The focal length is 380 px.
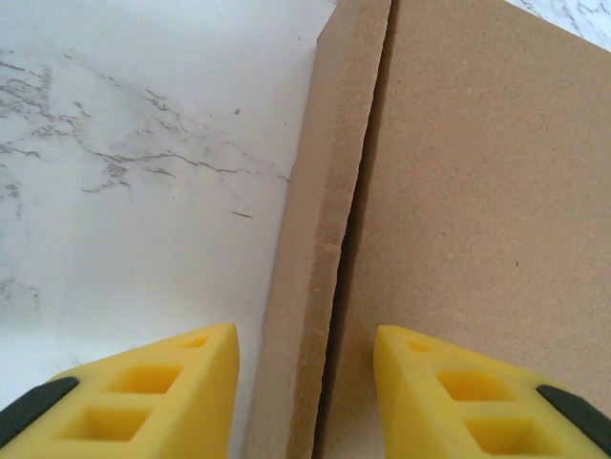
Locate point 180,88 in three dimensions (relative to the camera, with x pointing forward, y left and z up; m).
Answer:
(0.128, 0.042, 0.048)

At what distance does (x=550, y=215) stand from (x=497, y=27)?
61mm

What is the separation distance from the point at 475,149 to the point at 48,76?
0.437ft

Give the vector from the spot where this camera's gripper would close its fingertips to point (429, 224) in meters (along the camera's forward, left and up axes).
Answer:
(0.008, -0.034, 0.031)

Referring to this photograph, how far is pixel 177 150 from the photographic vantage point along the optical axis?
0.127 m

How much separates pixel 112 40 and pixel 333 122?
8.4 centimetres

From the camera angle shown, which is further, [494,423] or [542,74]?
[542,74]

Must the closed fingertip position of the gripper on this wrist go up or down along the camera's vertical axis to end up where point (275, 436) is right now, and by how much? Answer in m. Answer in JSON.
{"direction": "down", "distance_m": 0.024}

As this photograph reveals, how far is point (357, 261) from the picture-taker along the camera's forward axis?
95mm

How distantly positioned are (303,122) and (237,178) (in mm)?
33

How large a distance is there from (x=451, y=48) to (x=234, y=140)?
75mm

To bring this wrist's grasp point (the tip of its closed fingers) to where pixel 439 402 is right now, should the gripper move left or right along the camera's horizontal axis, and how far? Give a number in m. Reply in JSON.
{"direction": "right", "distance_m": 0.021}

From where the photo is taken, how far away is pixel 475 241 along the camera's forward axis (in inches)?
4.33

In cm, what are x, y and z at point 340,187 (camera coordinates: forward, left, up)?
(9.0, -0.9, 1.0)

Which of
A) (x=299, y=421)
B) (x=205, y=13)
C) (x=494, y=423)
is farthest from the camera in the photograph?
(x=205, y=13)

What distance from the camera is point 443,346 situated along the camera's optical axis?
7.9 centimetres

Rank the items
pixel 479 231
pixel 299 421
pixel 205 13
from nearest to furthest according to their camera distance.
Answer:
1. pixel 299 421
2. pixel 479 231
3. pixel 205 13

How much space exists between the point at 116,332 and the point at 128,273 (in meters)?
0.019

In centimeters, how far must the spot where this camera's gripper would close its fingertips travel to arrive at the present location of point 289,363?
0.7

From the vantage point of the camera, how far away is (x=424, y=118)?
10.2cm

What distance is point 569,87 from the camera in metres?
0.125

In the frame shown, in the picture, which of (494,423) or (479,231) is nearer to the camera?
(494,423)

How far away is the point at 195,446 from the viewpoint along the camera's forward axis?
0.063 meters

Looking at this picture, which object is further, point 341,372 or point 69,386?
point 341,372

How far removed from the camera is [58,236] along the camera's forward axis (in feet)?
0.381

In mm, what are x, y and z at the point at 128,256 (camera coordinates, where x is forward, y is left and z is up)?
(122, 58, -9)

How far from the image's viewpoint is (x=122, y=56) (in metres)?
0.123
